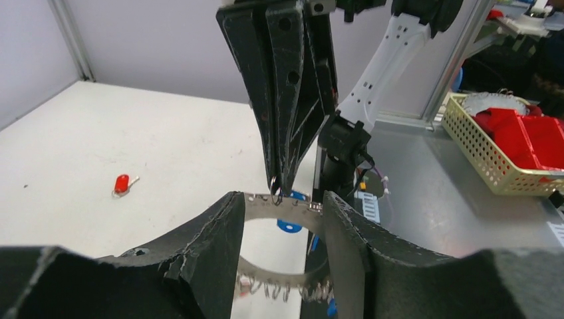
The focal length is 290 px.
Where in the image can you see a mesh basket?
[489,149]

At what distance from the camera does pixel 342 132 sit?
0.492 metres

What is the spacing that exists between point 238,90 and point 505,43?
7.174ft

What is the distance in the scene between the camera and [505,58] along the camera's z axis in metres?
2.021

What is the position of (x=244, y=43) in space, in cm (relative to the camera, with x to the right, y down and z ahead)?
(-2.6, -7.7, 18.6)

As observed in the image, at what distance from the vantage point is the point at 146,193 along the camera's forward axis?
52.9 cm

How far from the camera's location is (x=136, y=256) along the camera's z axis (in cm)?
6.5

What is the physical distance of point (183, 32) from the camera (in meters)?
0.750

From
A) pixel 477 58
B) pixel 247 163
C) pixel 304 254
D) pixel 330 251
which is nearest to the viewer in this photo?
pixel 330 251

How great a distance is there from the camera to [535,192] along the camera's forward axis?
596 mm

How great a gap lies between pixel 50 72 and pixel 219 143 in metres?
0.521

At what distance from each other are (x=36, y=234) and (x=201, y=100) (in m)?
0.466

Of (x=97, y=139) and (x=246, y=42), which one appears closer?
(x=246, y=42)

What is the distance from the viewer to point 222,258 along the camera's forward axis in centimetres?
10.1

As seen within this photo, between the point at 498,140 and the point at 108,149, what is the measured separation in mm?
831

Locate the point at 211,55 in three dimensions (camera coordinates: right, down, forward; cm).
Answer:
(-20.1, -29.1, 78.0)

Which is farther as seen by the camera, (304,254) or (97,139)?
(97,139)

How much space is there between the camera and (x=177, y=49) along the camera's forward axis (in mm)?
782
